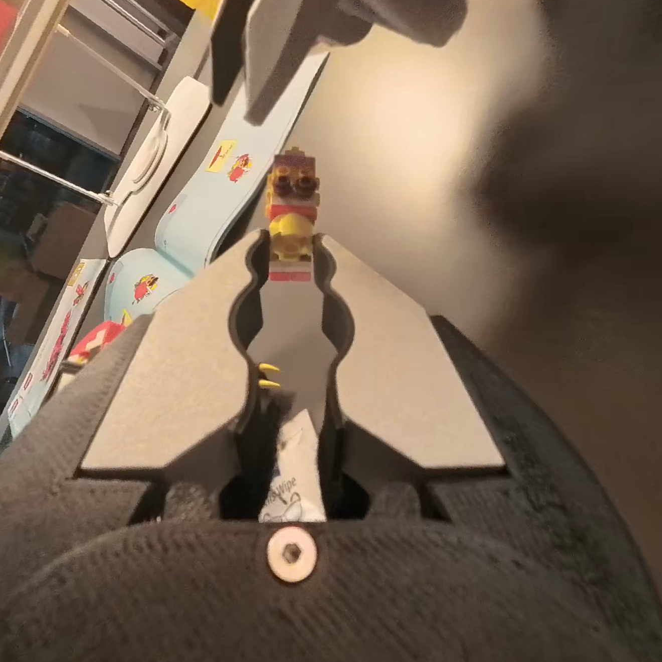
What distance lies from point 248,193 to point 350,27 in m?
0.142

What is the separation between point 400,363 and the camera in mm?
86

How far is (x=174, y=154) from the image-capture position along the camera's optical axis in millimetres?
414

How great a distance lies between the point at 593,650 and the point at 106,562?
0.055 meters

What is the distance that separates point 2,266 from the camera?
362.5 cm

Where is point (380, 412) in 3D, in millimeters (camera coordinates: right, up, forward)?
(8, -14, 76)

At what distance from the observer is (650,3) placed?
0.138 m

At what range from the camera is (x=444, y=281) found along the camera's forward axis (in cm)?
16.4

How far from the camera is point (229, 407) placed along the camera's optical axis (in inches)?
2.92

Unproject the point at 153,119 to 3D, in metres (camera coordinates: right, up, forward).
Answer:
(-0.262, 0.311, 0.535)

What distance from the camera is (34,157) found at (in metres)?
3.263

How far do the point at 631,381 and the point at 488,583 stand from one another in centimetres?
9.2

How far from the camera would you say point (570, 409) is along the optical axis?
12.7 centimetres

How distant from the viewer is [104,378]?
77 millimetres

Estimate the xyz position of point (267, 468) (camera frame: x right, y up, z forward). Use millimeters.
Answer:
(-31, -61, 195)

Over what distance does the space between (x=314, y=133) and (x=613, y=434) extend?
22.2 centimetres
